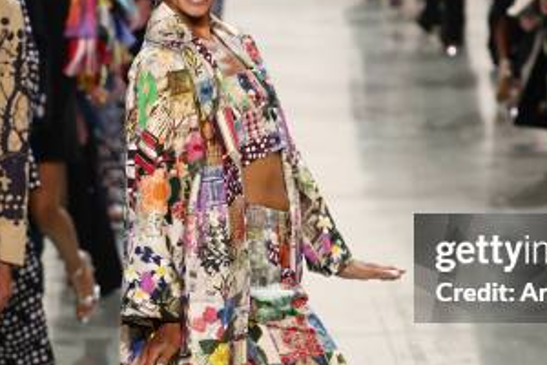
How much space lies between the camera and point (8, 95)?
259 inches

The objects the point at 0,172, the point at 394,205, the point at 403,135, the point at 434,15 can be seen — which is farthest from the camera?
the point at 434,15

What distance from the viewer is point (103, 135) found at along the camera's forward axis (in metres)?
11.9

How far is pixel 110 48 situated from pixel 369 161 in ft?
14.9

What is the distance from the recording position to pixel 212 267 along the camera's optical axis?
5.53 m

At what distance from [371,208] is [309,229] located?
7100 millimetres

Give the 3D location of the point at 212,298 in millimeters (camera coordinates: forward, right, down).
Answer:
(5545, -102, 194)

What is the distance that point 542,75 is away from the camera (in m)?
14.4

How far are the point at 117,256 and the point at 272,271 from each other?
5.28 m

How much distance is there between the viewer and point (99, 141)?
11.8 metres

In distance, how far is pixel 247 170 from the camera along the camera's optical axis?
5701 millimetres

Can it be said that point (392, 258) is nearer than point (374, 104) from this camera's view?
Yes

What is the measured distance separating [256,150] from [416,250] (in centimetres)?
471

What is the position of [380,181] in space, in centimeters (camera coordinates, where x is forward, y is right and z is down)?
(1404, 45, 0)

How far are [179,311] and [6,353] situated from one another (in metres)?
2.22

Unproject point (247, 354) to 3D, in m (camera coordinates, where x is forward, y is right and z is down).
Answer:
(5.68, -0.05, 0.30)

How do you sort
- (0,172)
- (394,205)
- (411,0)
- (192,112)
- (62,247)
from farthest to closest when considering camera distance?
(411,0), (394,205), (62,247), (0,172), (192,112)

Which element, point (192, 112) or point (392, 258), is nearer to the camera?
point (192, 112)

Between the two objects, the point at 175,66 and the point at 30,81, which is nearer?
the point at 175,66

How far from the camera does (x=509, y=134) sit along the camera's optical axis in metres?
16.1

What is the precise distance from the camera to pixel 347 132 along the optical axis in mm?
16080

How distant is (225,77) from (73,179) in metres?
5.13

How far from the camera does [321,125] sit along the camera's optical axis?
53.9 ft
